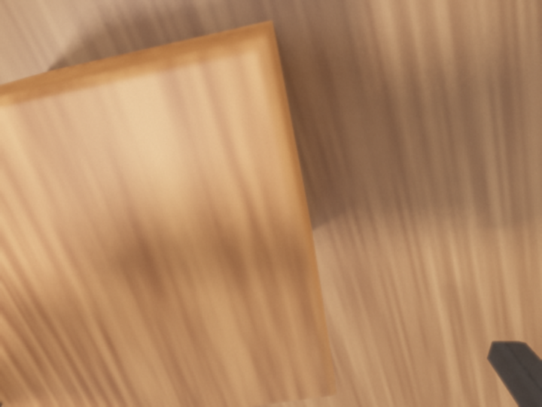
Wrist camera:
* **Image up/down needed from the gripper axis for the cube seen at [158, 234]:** up
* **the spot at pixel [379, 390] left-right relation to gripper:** right
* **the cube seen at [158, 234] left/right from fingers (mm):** left by 12
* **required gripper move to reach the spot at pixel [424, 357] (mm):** right by 51, down by 40, forward by 38
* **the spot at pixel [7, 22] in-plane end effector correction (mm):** left by 54, up by 56
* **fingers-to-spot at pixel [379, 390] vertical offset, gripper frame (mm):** down by 55
